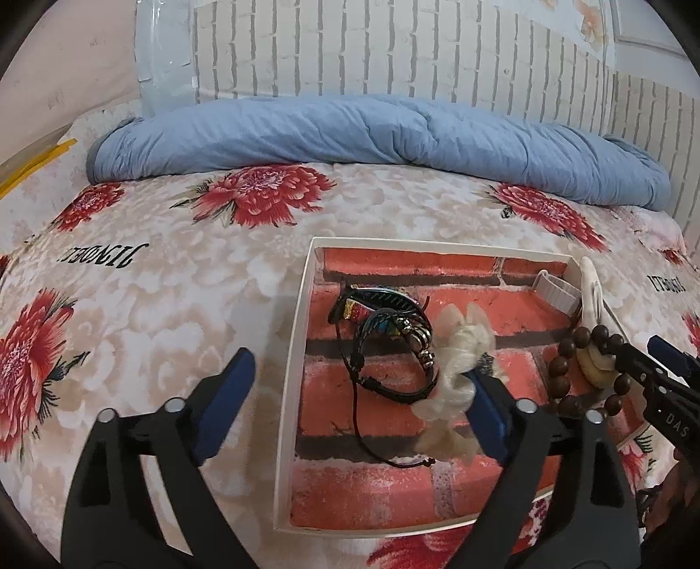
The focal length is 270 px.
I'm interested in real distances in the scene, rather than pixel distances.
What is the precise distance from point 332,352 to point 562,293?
0.761 feet

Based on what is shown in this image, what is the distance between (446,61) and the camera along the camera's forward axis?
0.679 metres

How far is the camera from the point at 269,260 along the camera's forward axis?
11.14 inches

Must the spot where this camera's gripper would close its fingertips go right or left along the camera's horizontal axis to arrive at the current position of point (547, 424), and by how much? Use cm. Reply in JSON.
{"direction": "right", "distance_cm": 6.2}

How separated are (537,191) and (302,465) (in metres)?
0.716

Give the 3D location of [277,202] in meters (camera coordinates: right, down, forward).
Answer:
(-0.111, -0.118, 0.395)

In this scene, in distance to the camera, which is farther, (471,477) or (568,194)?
(568,194)

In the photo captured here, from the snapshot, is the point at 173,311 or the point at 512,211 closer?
the point at 173,311

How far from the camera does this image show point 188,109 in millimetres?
552

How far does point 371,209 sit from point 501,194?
315 mm

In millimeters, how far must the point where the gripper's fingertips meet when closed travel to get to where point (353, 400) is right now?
61

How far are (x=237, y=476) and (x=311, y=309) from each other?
14.8cm

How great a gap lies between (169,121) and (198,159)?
19.6 cm

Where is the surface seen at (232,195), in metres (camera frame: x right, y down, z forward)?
(-0.201, -0.142, 0.415)

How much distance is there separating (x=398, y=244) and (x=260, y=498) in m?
0.242

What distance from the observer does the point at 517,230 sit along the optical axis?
355 millimetres

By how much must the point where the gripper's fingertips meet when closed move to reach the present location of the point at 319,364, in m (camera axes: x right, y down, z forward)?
(-0.022, 0.028, 0.060)

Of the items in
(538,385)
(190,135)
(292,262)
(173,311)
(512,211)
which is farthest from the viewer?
(190,135)

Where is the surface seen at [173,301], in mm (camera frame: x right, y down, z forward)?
(-175, 22, 228)

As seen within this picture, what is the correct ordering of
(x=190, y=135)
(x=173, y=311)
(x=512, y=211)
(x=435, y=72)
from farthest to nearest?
(x=435, y=72) → (x=190, y=135) → (x=512, y=211) → (x=173, y=311)

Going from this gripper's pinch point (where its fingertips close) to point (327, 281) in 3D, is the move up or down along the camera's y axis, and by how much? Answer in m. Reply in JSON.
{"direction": "up", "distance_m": 0.032}

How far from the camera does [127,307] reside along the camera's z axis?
0.712 feet

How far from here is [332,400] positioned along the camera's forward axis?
16.9 centimetres

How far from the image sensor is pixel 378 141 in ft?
1.692

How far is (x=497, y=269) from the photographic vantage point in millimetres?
277

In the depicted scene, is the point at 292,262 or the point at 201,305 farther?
the point at 292,262

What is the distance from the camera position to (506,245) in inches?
12.51
